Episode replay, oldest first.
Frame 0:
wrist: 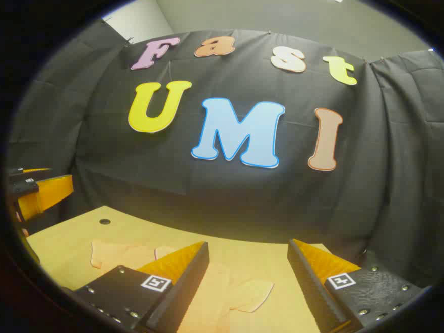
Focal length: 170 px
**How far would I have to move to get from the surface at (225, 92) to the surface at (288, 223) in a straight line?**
Roughly 700 millimetres in a straight line.

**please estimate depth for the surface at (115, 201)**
Looks like 687 millimetres.

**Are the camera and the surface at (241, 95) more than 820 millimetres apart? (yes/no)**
No

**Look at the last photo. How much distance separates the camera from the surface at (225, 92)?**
637 millimetres.

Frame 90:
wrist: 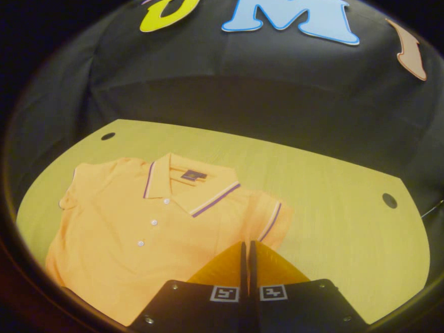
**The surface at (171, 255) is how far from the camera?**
167 millimetres.

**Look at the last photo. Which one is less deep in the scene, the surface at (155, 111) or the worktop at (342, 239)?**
That's the worktop at (342, 239).

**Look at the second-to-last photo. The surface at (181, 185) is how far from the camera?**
It's about 653 millimetres away.

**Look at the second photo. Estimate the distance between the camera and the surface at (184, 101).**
The camera is 445 millimetres from the surface at (184, 101).

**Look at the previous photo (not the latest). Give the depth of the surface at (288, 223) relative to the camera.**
608 millimetres or so.

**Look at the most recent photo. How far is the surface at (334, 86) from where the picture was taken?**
The surface at (334, 86) sits about 271 millimetres away.

